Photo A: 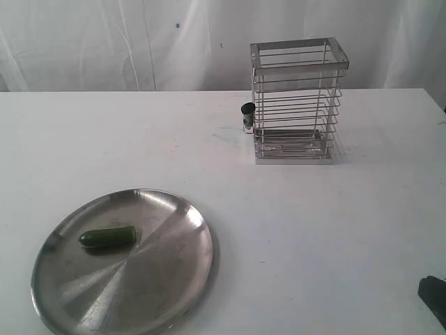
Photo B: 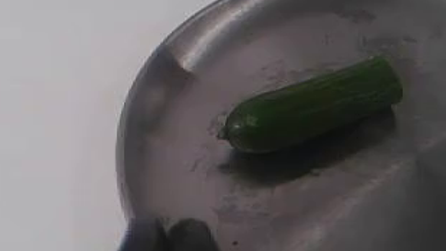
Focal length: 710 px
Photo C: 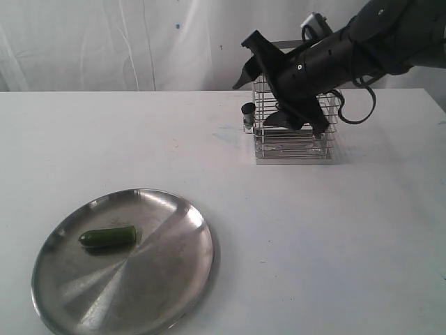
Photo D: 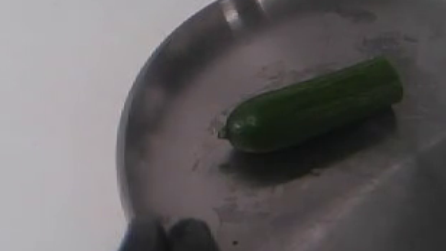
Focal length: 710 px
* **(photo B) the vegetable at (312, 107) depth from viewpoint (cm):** 30.5
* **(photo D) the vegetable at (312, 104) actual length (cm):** 8.6
